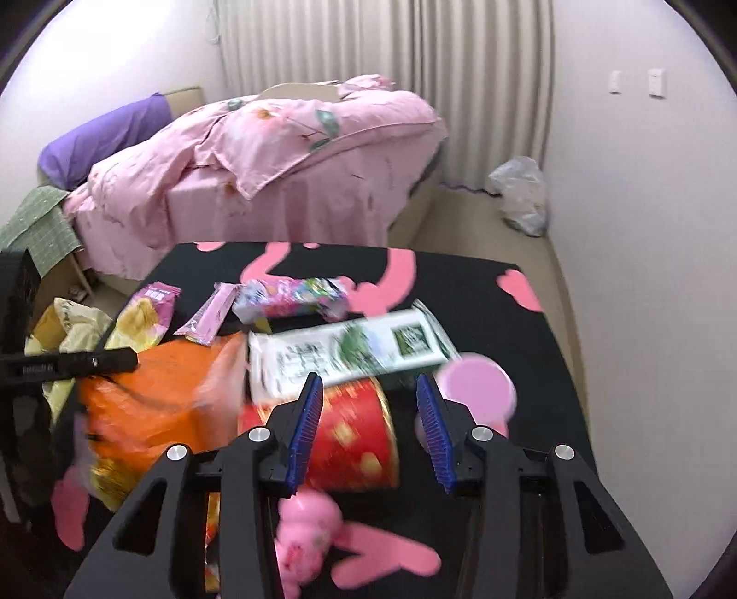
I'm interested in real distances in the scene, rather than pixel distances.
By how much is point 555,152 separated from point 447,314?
1.71 meters

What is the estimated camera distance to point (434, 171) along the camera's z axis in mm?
1380

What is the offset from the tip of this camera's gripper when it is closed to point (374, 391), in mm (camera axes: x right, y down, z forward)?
(2, 10, 28)

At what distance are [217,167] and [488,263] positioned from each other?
0.51 metres

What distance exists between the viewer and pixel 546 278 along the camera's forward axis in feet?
3.76

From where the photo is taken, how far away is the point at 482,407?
0.484 feet

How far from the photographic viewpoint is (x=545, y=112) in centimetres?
129.8

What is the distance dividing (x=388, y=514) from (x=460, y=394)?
0.10 m

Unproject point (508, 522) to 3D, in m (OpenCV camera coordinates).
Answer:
(0.030, 0.046, 0.043)

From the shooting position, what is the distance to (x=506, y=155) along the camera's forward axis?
164.7cm

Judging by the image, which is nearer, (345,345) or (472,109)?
(345,345)

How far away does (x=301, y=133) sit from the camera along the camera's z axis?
37.8 cm

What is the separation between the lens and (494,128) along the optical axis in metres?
1.55

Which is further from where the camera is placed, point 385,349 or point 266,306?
point 266,306

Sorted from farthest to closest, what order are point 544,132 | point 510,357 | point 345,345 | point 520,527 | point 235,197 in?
1. point 544,132
2. point 235,197
3. point 510,357
4. point 345,345
5. point 520,527

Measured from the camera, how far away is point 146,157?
0.45m

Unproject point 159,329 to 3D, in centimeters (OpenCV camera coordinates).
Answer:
(-22.2, 2.1, 24.2)

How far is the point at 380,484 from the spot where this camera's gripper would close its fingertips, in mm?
61

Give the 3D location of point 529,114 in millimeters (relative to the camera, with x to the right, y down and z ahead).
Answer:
(1097, -1333, 1378)

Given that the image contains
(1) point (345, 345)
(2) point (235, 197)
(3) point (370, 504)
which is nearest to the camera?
(3) point (370, 504)

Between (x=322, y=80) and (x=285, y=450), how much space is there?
249.0 cm

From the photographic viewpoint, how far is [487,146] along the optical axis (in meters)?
1.66

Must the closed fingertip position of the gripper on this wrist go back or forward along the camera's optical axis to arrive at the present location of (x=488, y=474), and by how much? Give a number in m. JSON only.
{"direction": "back", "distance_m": 0.071}

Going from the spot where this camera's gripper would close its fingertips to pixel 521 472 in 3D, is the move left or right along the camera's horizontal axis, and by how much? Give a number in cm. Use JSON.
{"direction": "right", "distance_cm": 4.0}

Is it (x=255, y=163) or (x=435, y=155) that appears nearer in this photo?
(x=255, y=163)

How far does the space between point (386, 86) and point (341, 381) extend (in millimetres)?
1718

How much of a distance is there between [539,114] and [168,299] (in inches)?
86.03
